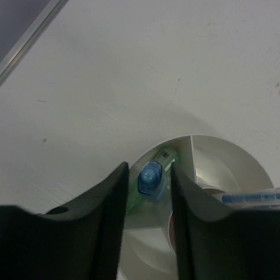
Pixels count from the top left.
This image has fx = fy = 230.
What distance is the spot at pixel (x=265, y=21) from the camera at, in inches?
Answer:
12.2
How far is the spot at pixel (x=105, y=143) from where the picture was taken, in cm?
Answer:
28.3
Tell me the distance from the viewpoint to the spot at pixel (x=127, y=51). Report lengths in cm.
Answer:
30.0
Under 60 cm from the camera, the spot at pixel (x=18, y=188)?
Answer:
yes
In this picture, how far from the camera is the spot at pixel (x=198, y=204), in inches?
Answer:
3.1
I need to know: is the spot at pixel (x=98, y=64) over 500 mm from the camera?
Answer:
no
